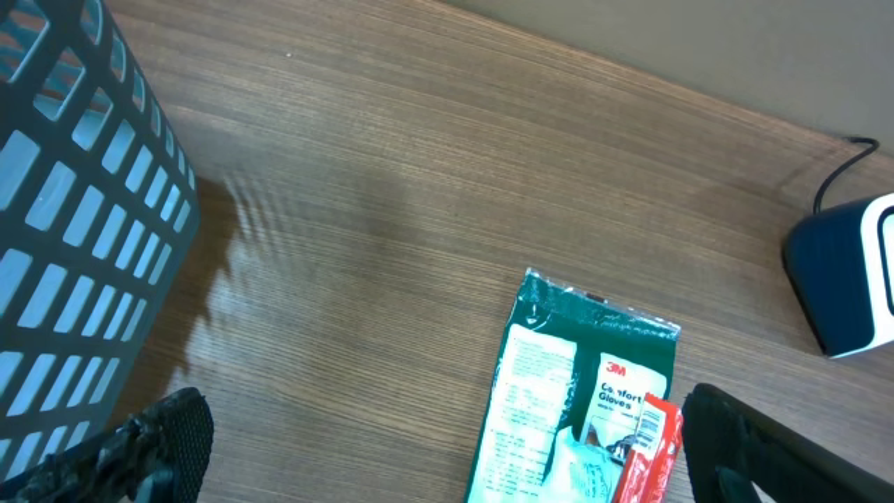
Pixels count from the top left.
Determine how far the end effector tips are from the white barcode label located at x=650, y=428.
Answer: about 29.9 cm
Looking through the wrist camera, do I go up or down to face the red packet located at x=650, y=458 head-on?
Answer: down
How far must you still advance to be level with the green packet located at x=588, y=351?
Answer: about 20.5 cm
What depth would a depth sensor at the camera report for the red packet located at x=650, y=458?
Answer: about 32.8 cm
Right or left: which way to slide the gripper toward the green packet located at x=588, y=351?
Answer: right
how much do we shift the wrist sideways to center the fingers on the red packet located at x=650, y=458
Answer: right: 14.8 cm
